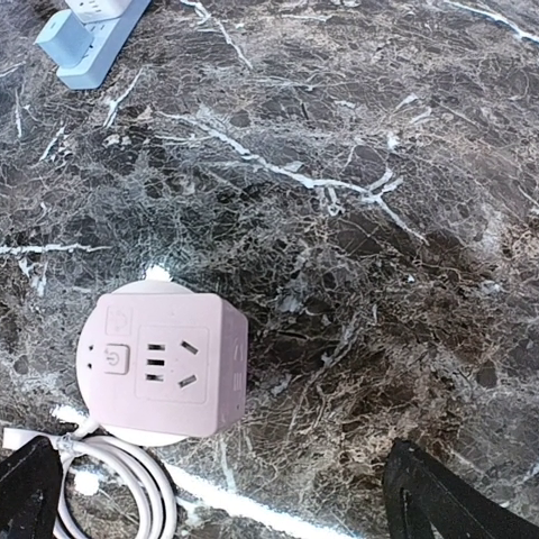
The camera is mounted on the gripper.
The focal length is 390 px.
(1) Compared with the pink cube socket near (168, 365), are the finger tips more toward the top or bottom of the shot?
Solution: bottom
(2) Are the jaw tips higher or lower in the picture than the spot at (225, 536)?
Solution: higher
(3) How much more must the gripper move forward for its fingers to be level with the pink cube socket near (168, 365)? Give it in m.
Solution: 0.059 meters
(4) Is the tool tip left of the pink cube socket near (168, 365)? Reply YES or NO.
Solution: NO
